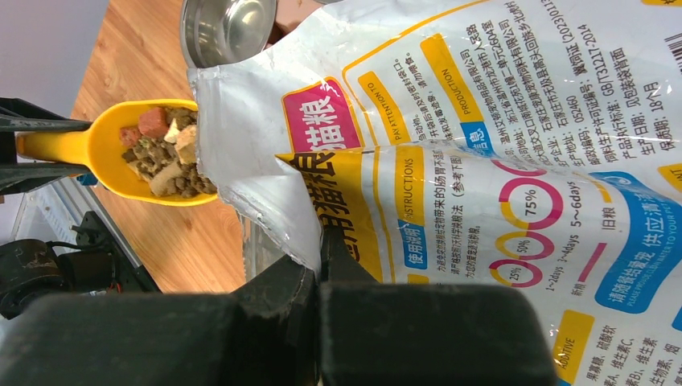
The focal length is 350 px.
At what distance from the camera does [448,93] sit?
5.23 inches

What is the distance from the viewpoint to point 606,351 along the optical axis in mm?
121

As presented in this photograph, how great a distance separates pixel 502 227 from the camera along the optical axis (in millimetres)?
112

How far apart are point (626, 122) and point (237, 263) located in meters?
0.38

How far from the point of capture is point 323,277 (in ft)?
0.32

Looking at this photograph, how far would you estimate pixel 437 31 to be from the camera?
0.424 feet

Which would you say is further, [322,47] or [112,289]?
[112,289]

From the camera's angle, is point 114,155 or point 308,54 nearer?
point 308,54

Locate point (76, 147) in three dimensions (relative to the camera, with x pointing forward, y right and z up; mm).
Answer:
(217, -166, 28)

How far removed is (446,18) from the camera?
0.13m

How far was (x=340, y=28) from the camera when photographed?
14.4 cm

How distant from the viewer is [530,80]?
123mm

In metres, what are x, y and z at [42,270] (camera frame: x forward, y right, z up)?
(0.421, -0.364, -0.098)

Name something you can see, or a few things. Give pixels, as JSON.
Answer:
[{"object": "bag", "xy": [499, 162]}]

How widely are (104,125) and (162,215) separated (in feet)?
0.96

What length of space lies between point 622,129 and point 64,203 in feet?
2.51

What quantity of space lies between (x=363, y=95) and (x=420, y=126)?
26 millimetres

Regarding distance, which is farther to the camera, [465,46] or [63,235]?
[63,235]
